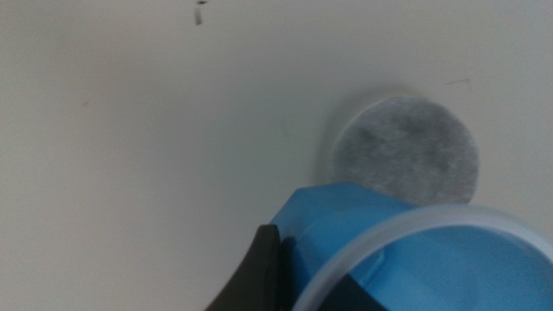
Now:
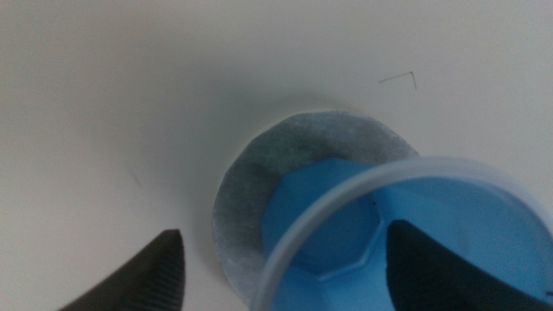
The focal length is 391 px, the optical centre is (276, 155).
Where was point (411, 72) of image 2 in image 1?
[468, 80]
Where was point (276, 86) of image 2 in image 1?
[379, 79]
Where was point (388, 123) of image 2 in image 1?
[451, 112]
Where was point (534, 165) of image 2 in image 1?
[551, 154]
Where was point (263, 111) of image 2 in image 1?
[369, 94]
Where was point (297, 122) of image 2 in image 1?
[392, 103]
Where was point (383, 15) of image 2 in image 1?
[451, 40]
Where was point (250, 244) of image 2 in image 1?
[353, 183]
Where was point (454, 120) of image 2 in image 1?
[495, 115]
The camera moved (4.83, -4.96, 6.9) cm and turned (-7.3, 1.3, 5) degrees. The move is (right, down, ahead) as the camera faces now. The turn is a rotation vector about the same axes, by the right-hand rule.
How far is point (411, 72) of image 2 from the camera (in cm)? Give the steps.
In image 1: (468, 80)
Lens distortion: small
Corrected for the turn = (468, 80) rotated by (7.3, -1.3, -5) degrees = (454, 11)
Disparity in y = 11 − 72 = -61 px
Pixels from centre = 11 − 155 = -144 px
Depth = (focal length × move down − pixels from centre × move ahead) ÷ disparity = (391 × (-4.96) − (-144) × 6.9) ÷ (-61) = (-1939.36 − (-993.6)) ÷ (-61) = -945.76 ÷ (-61) = 15.5 cm
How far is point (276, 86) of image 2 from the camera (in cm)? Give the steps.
In image 1: (379, 79)
Lens distortion: small
Corrected for the turn = (379, 79) rotated by (7.3, -1.3, -5) degrees = (364, 18)
Disparity in x = 364 − 276 = 88 px
Pixels from centre = 364 − 276 = 88 px
Depth = (focal length × move right − pixels from centre × move ahead) ÷ disparity = (391 × 4.83 − 88 × 6.9) ÷ 88 = (1888.53 − 607.2) ÷ 88 = 1281.33 ÷ 88 = 14.6 cm
